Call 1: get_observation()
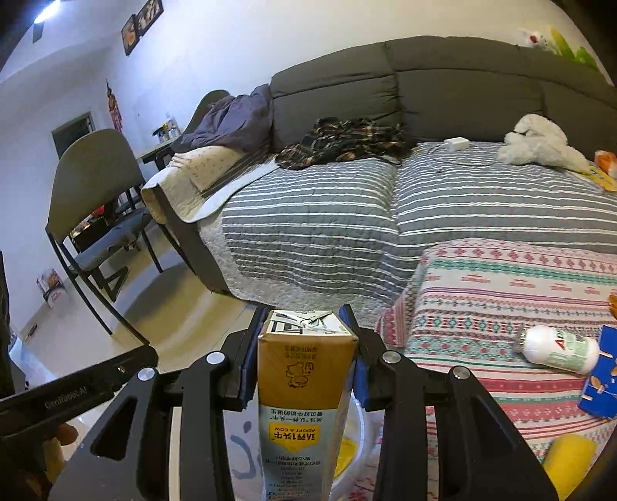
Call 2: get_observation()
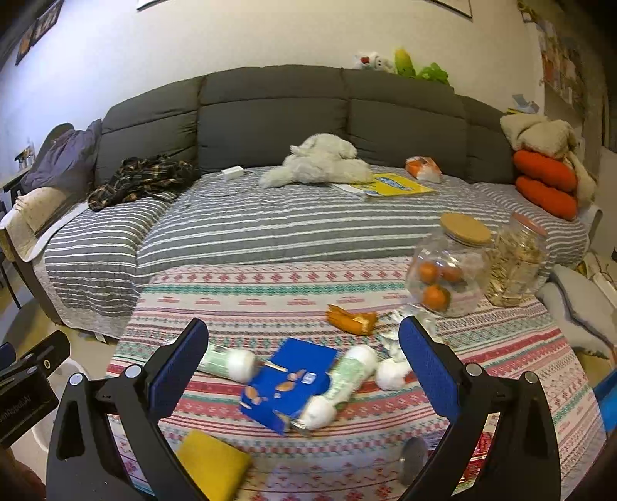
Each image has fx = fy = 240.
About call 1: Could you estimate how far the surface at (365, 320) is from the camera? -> Roughly 52.1 centimeters from the viewpoint.
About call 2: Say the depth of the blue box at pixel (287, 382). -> Close to 21.3 centimeters.
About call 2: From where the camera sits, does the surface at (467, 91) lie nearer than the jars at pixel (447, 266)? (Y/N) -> N.
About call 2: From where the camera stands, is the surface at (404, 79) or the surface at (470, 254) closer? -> I'd say the surface at (470, 254).
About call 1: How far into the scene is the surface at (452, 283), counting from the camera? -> Roughly 25.3 centimeters from the viewpoint.
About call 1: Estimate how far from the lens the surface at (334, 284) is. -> Estimated at 49.5 centimeters.
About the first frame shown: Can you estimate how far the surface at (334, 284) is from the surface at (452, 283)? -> Looks like 27.0 centimeters.
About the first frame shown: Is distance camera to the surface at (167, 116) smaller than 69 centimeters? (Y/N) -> N.
